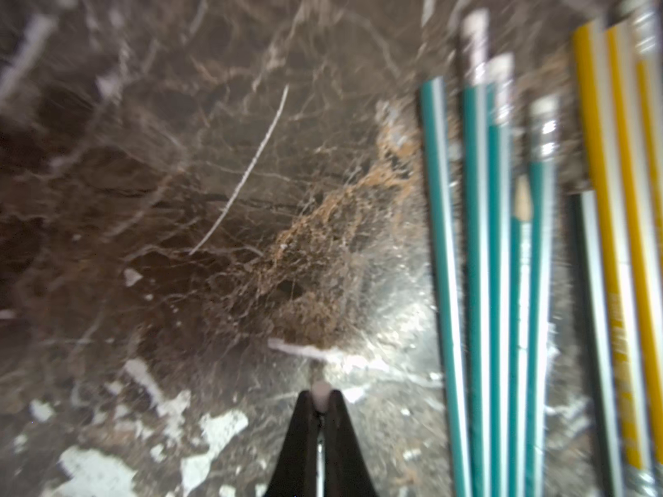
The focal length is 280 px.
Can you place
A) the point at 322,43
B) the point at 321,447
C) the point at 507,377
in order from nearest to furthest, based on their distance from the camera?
the point at 321,447, the point at 322,43, the point at 507,377

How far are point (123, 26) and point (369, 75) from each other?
83mm

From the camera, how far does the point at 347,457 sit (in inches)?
2.59

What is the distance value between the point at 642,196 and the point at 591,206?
0.015 metres

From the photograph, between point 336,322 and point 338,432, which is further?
point 336,322

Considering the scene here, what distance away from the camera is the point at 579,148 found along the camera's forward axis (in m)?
0.105

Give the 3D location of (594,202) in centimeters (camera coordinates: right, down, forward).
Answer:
(9.6, -1.6, 10.6)

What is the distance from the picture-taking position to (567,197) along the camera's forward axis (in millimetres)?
108

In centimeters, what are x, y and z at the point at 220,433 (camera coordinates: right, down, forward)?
(-4.9, 7.5, 11.9)

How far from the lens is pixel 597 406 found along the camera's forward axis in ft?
0.404

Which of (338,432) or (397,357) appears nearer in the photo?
(338,432)

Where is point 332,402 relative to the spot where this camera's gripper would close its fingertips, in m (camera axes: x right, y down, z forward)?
(0.004, -0.007, -0.010)

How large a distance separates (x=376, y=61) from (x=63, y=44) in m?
0.104

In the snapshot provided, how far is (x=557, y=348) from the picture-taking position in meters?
0.120

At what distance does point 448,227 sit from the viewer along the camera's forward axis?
0.338ft

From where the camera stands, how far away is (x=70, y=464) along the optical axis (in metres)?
0.119

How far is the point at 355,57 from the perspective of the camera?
9.5cm

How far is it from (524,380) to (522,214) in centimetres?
6.3

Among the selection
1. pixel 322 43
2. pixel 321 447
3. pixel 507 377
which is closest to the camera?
pixel 321 447

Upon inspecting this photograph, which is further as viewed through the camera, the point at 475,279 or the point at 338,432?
the point at 475,279

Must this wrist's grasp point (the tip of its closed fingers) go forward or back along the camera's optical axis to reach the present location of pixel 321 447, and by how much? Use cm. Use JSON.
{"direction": "back", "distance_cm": 2.3}

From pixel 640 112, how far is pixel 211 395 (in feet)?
0.609

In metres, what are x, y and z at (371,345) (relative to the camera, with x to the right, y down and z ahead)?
(0.016, 0.037, 0.115)

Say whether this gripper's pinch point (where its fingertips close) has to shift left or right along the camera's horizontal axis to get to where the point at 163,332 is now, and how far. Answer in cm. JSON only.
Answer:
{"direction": "left", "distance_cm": 6.4}

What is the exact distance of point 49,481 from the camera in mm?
121

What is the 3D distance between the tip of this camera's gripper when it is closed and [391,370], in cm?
3.6

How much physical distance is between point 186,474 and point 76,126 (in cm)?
14.0
